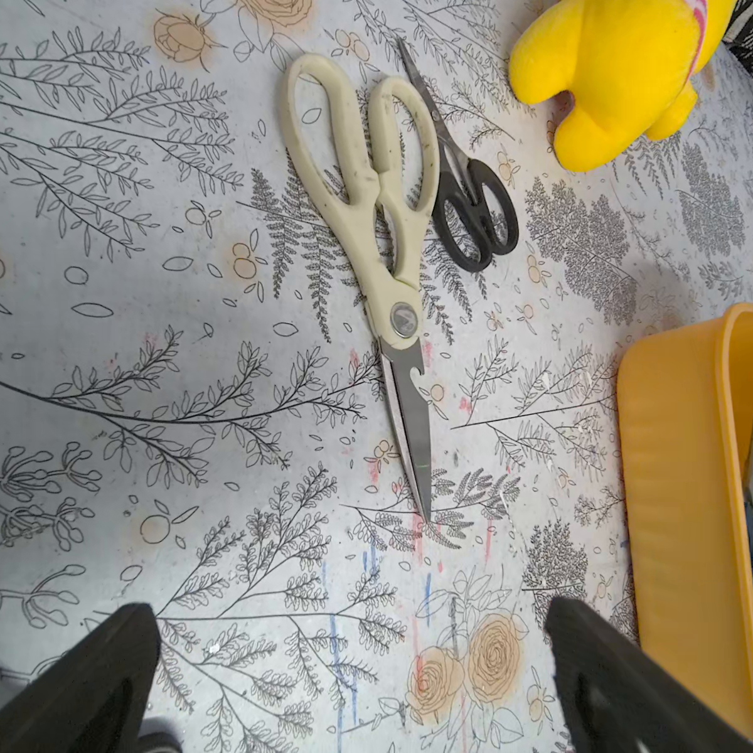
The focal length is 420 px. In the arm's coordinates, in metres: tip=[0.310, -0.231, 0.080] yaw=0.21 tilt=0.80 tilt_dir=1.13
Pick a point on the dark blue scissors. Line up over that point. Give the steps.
Dark blue scissors: pixel (476, 176)
Going straight down, the gripper lands at: (240, 550)
Error right in the picture ≈ 0.122 m
Error up in the picture ≈ 0.170 m
Picture right, in the arm's axes = (cos(yaw), sin(yaw)) = (cos(0.21), sin(0.21)) = (0.978, 0.208)
Picture up, in the arm's axes = (-sin(yaw), cos(yaw)) = (-0.208, 0.978)
Move = error right * picture right + error up * picture up = 0.122 * (0.978, 0.208) + 0.170 * (-0.208, 0.978) = (0.084, 0.192) m
Target = tip + move = (0.310, -0.231) + (0.084, 0.192) = (0.394, -0.039) m
Distance to move = sqrt(0.084^2 + 0.192^2) = 0.210 m
Lined up before moving (within 0.02 m)? 0.210 >= 0.02, so no
